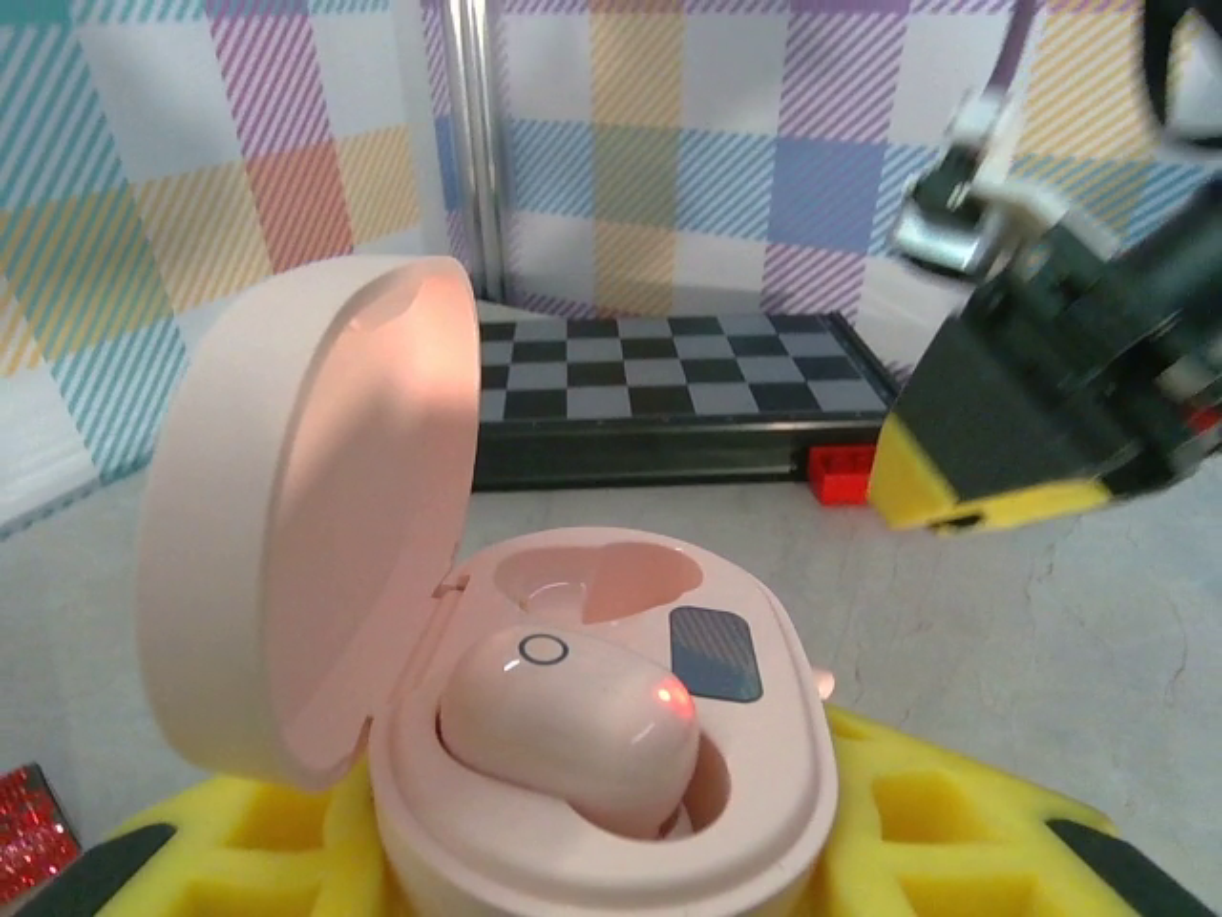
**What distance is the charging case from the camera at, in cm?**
The distance from the camera to the charging case is 7.4 cm.

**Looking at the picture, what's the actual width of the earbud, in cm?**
The estimated width of the earbud is 1.4 cm.

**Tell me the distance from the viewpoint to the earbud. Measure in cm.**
The earbud appears at a camera distance of 5.9 cm.

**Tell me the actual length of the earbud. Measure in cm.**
In the real world, the longest dimension of the earbud is about 2.2 cm.

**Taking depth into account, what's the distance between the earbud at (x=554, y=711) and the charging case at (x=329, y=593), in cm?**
The straight-line distance between the earbud at (x=554, y=711) and the charging case at (x=329, y=593) is 2.8 cm.

